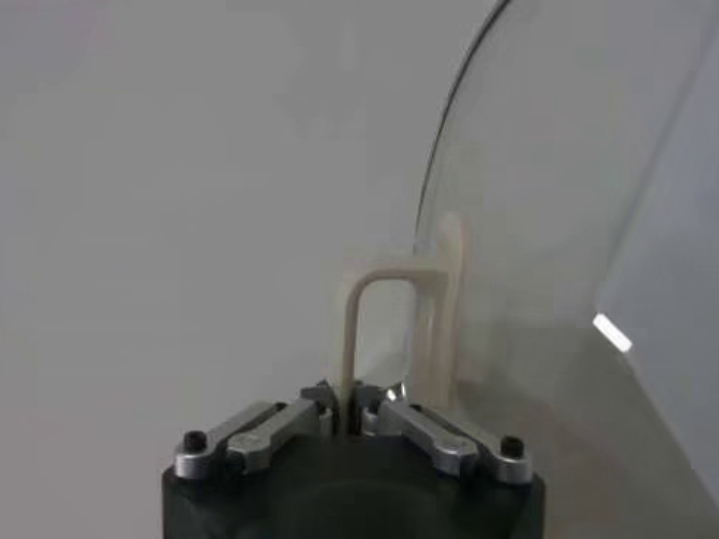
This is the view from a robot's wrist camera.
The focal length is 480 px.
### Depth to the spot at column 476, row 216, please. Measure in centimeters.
Close to 58.9cm.

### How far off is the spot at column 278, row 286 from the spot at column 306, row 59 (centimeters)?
~29.5cm

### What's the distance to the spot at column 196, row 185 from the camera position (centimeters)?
That's 57.8cm.

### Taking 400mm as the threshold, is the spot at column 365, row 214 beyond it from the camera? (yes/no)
Yes.

